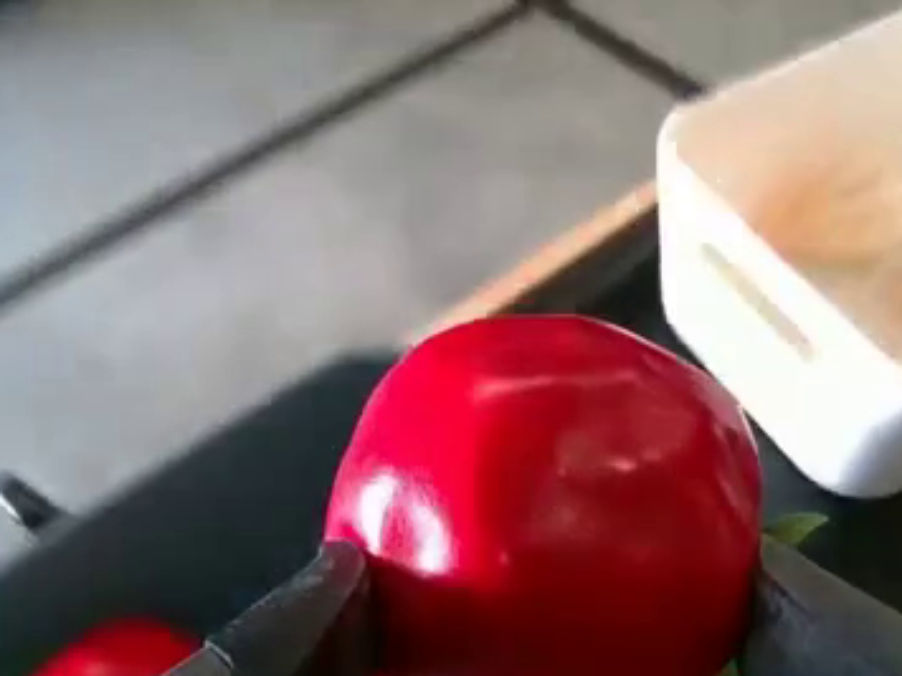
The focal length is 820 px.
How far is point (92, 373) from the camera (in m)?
1.508
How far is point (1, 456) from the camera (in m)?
1.426
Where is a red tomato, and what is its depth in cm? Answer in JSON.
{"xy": [543, 507], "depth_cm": 9.1}
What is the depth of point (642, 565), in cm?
9.1
